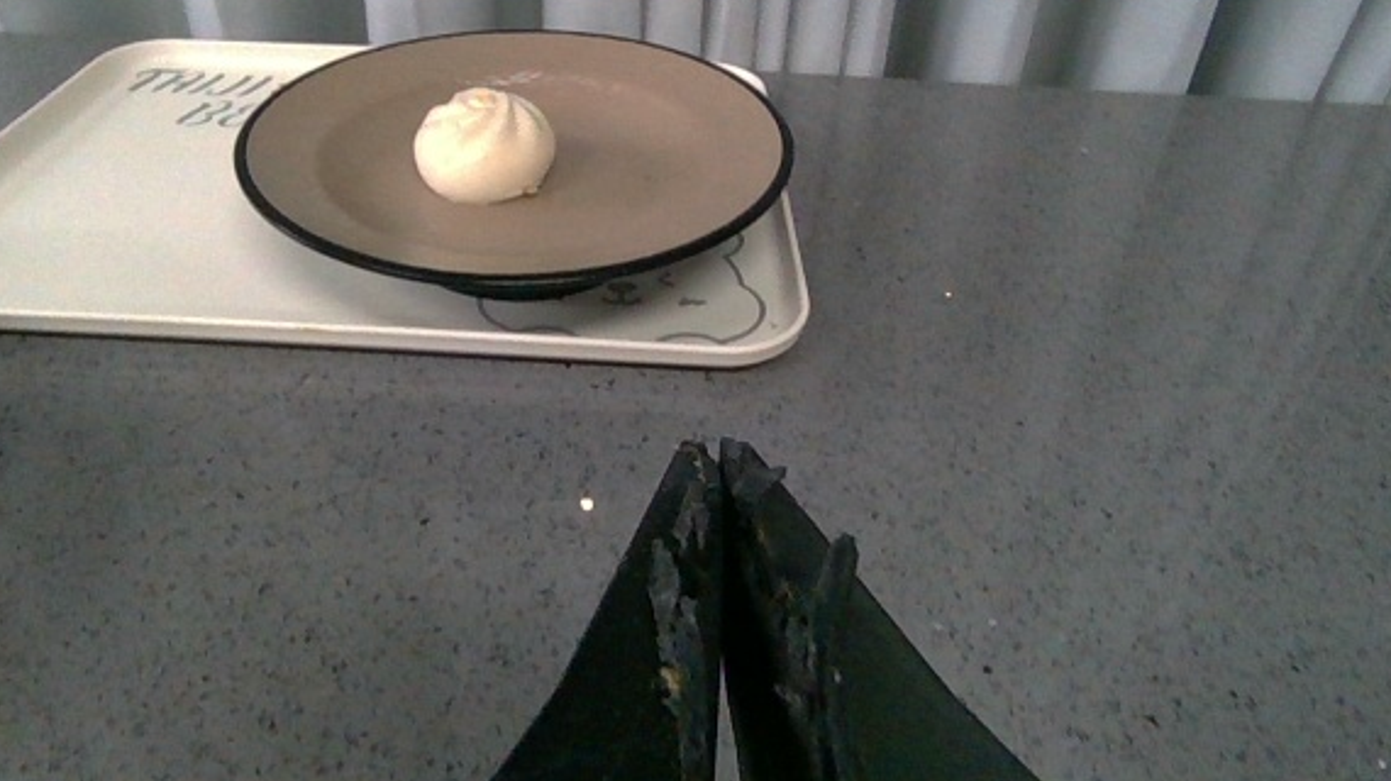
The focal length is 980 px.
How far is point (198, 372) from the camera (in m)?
0.35
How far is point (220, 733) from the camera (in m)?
0.23
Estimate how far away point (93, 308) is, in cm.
37.6
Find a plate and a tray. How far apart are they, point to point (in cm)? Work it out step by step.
Plate: pixel (674, 152), depth ≈ 43.8 cm
Tray: pixel (101, 218), depth ≈ 43.6 cm
Offset in the image plane ≈ 26.0 cm
Depth offset = 43.8 - 43.6 = 0.2 cm
Straight-line distance = sqrt(offset in the image plane^2 + depth offset^2) = sqrt(26.0^2 + 0.2^2) = 26.0 cm
